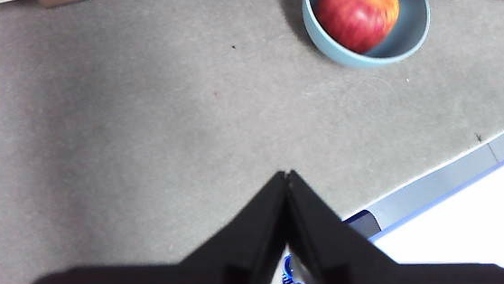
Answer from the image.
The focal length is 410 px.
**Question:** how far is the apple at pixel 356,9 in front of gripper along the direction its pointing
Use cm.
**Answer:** In the pointing direction, the distance still to close between the jaws and the apple at pixel 356,9 is 25.8 cm.

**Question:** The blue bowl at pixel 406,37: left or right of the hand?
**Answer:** Aligning the TCP with the blue bowl at pixel 406,37 requires a shift to the right.

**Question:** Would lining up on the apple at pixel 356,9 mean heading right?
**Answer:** Yes

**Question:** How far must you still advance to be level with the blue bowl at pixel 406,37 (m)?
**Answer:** The forward offset of the blue bowl at pixel 406,37 from the gripper's fingertips along the approach axis is 0.282 m.

